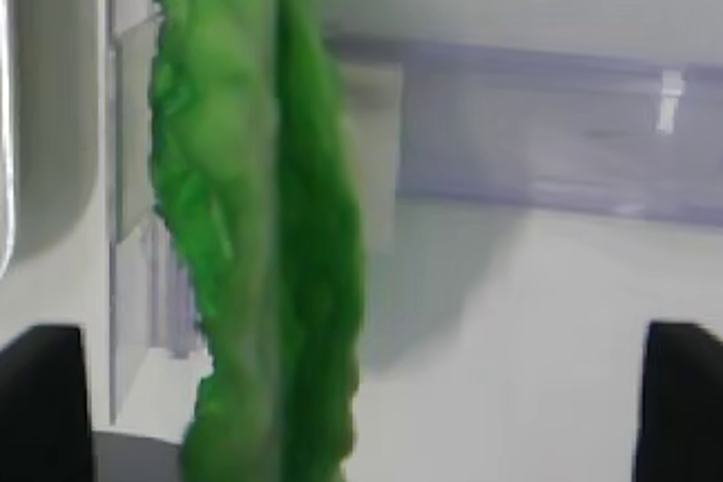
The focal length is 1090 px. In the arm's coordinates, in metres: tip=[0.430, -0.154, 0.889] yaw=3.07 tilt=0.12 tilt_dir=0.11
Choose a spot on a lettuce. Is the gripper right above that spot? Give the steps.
Lettuce: pixel (266, 317)
Where the gripper would land: (375, 328)
Offset right in the picture ≈ -0.010 m
Offset up in the picture ≈ 0.010 m
Picture right, in the arm's axes = (cos(yaw), sin(yaw)) = (cos(3.07), sin(3.07)) = (-0.997, 0.072)
Picture up, in the arm's axes = (-sin(yaw), cos(yaw)) = (-0.072, -0.997)
Move = offset right × picture right + offset up × picture up = -0.010 × (-0.997, 0.072) + 0.010 × (-0.072, -0.997) = (0.009, -0.011) m
Goal = tip + move = (0.430, -0.154) + (0.009, -0.011) = (0.439, -0.165) m
Distance to move = √(0.009² + (-0.011)²) = 0.014 m
Lined up (within 0.02 m)? 0.014 < 0.02, so yes
